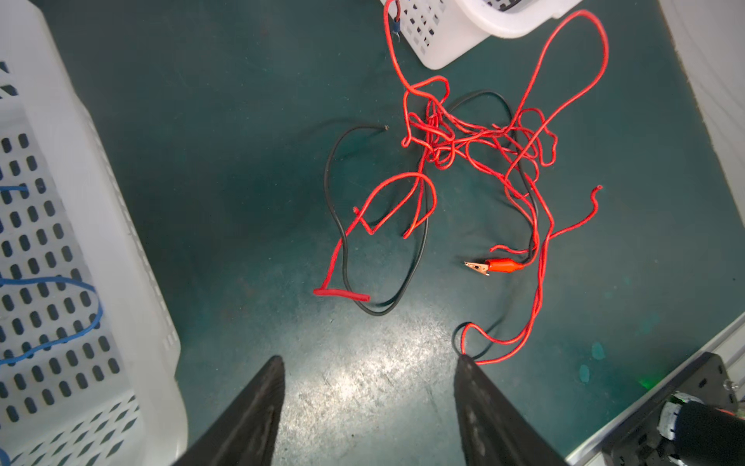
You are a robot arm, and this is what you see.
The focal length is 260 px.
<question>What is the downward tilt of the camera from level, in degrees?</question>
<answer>75</answer>
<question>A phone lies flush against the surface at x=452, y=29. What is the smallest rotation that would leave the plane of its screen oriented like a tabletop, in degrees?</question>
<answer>70</answer>
